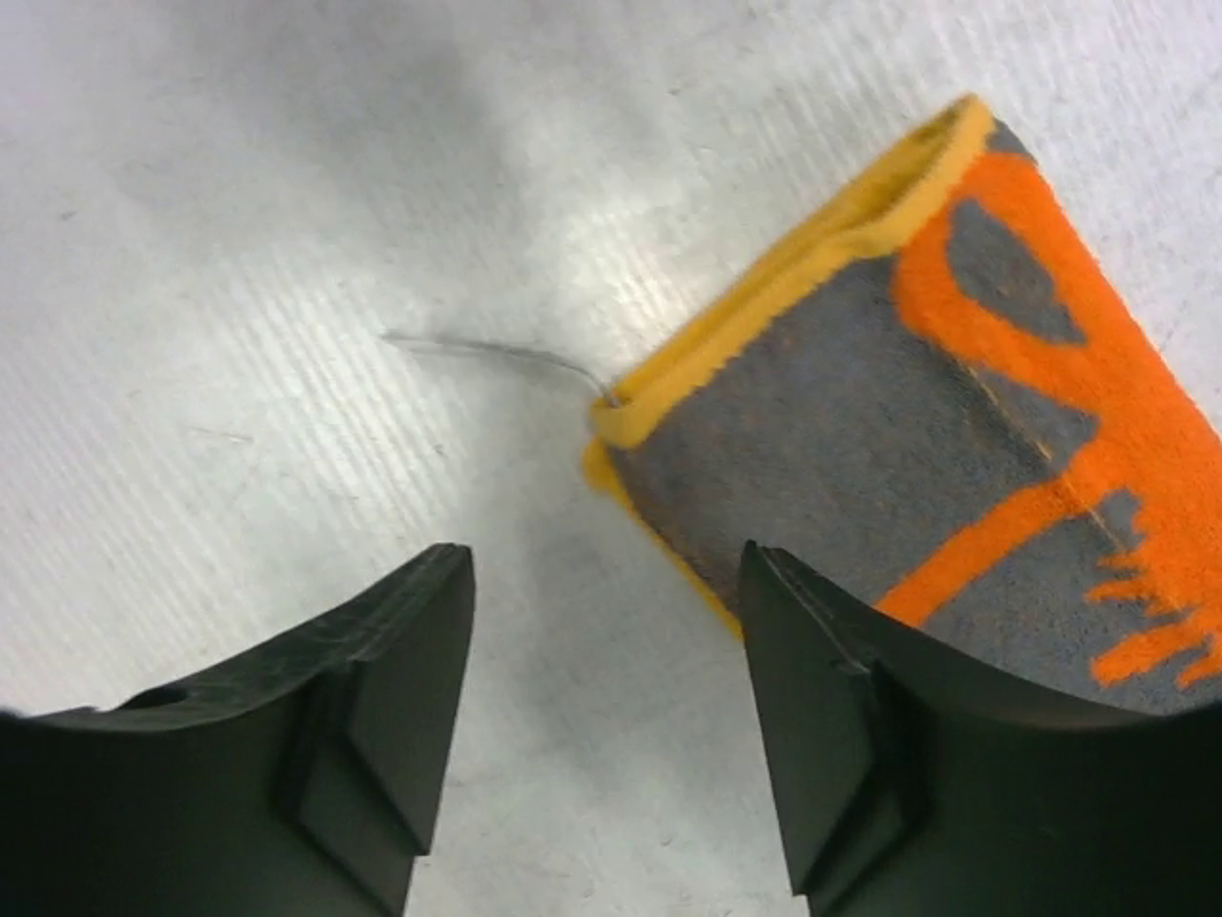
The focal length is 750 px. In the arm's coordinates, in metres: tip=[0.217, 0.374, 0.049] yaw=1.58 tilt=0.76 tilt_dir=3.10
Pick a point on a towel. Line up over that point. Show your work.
Towel: pixel (923, 402)
Going straight down, the gripper lands at: (585, 509)
Offset right in the image: about 0.081 m
Offset up in the image: about 0.029 m
Image right, in the arm's axes = (cos(yaw), sin(yaw)) = (cos(1.58), sin(1.58)) = (-0.009, 1.000)
Image up, in the arm's axes = (-sin(yaw), cos(yaw)) = (-1.000, -0.009)
Move = offset right * image right + offset up * image up = 0.081 * (-0.009, 1.000) + 0.029 * (-1.000, -0.009) = (-0.030, 0.081) m
Target = tip + move = (0.217, 0.374) + (-0.030, 0.081) = (0.187, 0.455) m
Length of the move = sqrt((-0.030)^2 + 0.081^2) = 0.086 m
Lined up before moving (within 0.02 m)? 0.086 >= 0.02, so no
